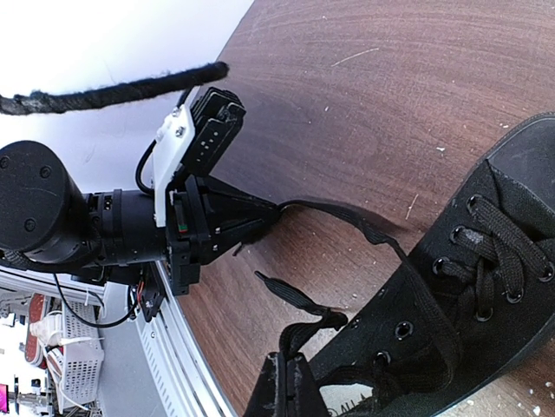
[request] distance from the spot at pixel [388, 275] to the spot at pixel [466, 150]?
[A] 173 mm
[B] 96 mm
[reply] B
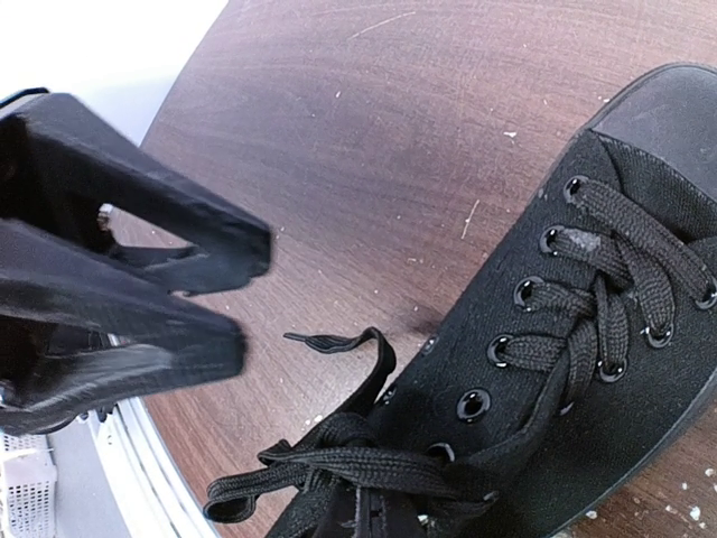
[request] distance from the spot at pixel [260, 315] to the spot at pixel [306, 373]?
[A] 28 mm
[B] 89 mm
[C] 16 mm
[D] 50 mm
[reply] D
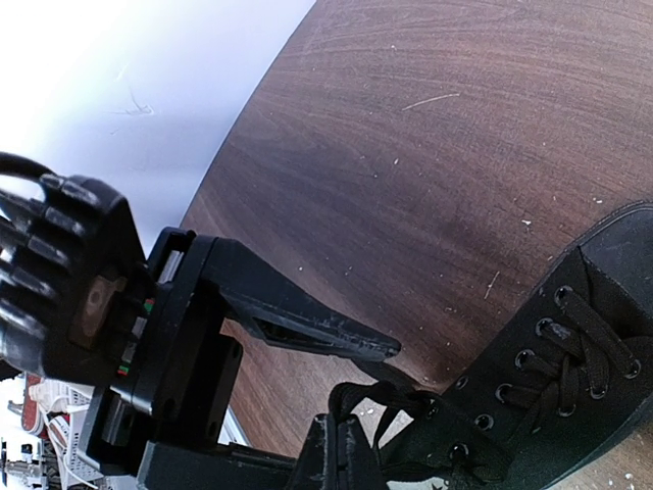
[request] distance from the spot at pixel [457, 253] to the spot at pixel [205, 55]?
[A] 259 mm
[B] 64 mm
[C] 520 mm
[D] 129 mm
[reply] C
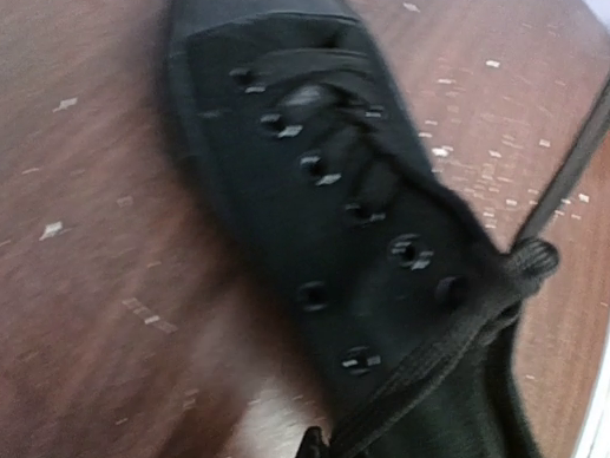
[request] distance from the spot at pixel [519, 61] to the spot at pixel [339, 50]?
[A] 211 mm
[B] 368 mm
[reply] A
